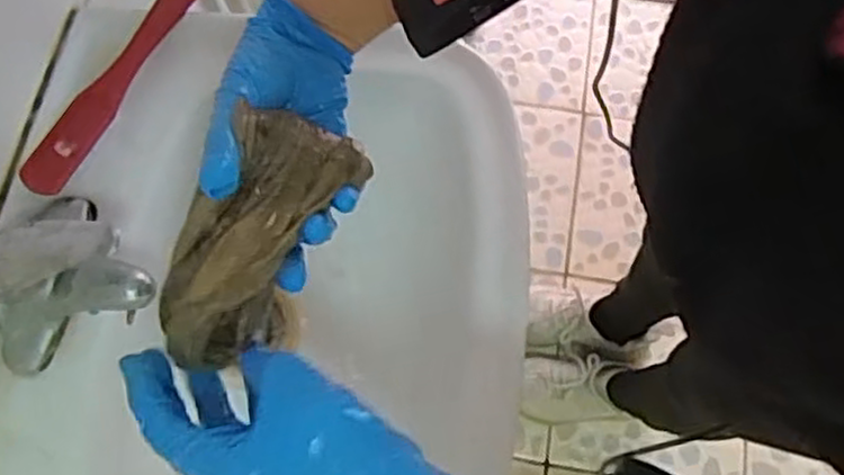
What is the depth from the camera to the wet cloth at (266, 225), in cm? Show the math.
Opposite edges: (313, 122), (193, 372)
Real size across the view: about 14.2 cm
Size in the image = sqrt((313 - 193)^2 + (372 - 122)^2) = 277 px
Focal length: about 800 px
Distance from the camera = focal length * real size / size in the image = 800 * 14.2 / 277 = 41.0 cm
